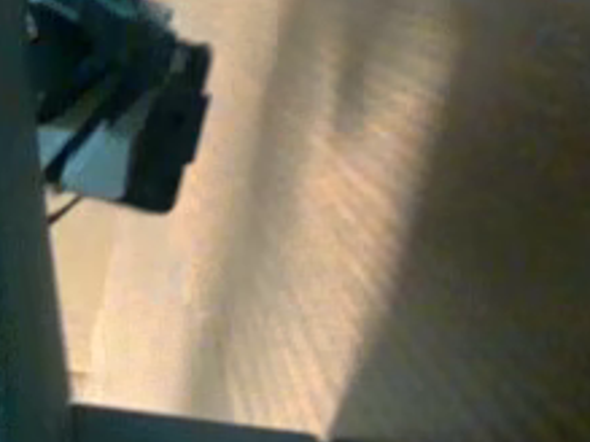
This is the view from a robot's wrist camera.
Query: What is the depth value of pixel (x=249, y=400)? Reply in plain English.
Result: About 37.0cm from the camera.
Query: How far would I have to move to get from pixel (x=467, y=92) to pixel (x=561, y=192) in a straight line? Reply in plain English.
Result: It comes to 5.7cm.
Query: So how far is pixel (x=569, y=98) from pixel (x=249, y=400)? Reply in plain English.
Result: They're about 22.4cm apart.
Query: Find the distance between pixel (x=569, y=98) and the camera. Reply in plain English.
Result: Pixel (x=569, y=98) sits about 18.6cm away.
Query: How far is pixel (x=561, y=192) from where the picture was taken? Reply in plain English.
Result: It's 18.2cm away.
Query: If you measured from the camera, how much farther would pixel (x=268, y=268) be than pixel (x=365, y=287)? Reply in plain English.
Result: Approximately 10.7cm.
